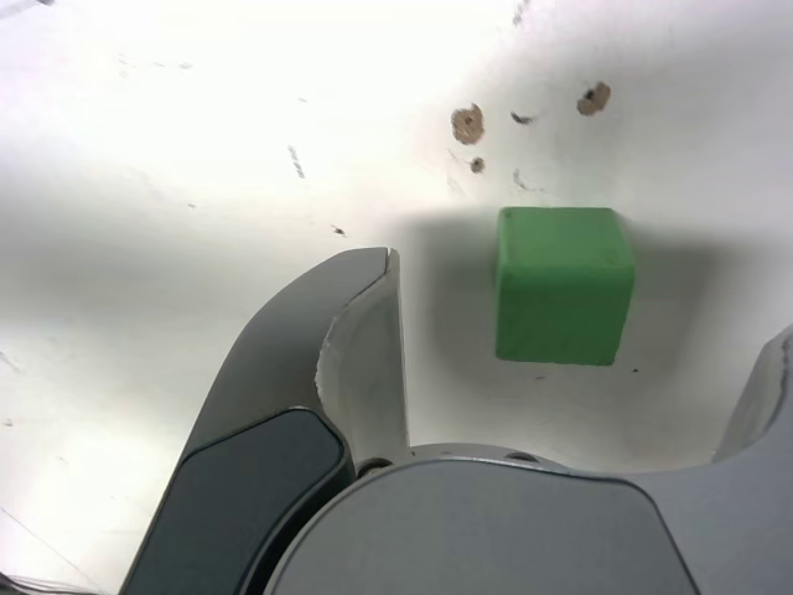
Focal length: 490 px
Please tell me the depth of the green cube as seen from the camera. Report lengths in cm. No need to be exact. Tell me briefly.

About 14 cm.

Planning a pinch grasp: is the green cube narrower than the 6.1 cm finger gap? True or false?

true

